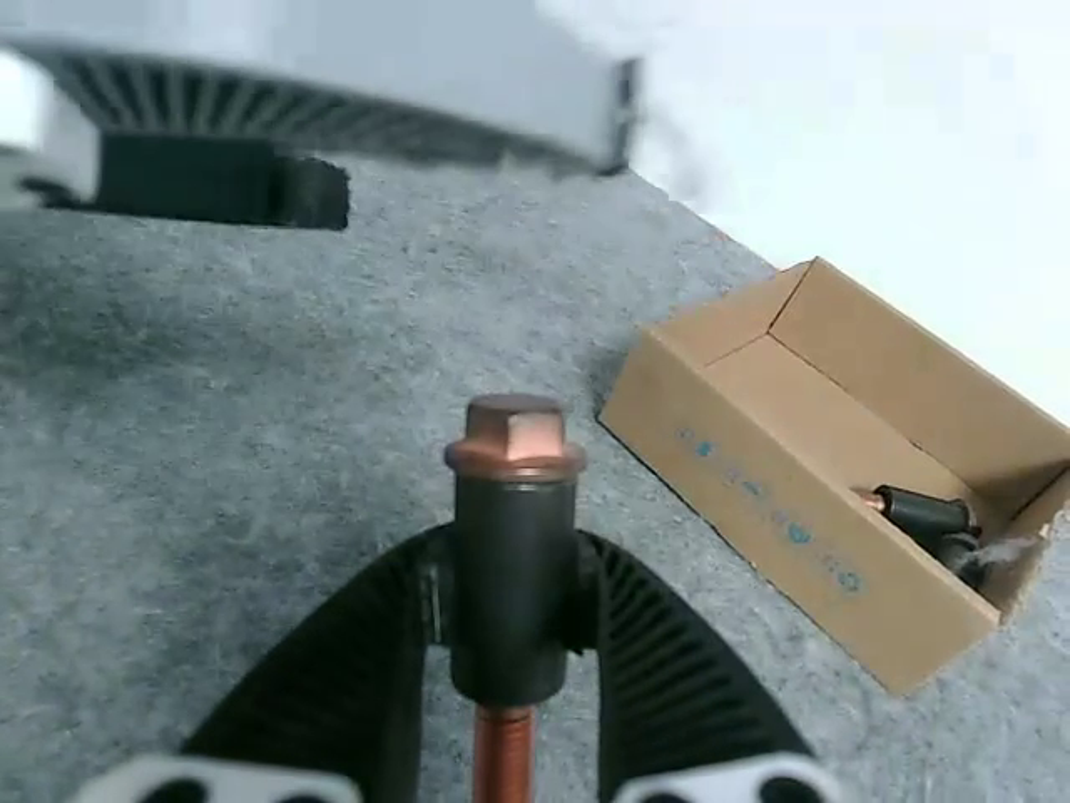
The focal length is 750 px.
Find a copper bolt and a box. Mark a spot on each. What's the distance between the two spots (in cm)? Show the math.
Copper bolt: at (504, 728), depth ≈ 11.2 cm
Box: at (789, 393), depth ≈ 37.5 cm
Difference in the image plane ≈ 13.5 cm
Depth difference = 37.5 - 11.2 = 26.3 cm
Distance = √(difference in the image plane² + depth difference²) = √(13.5² + 26.3²) = 29.6 cm
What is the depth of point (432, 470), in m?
0.268
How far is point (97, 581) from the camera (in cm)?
20.4
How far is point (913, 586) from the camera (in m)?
0.239
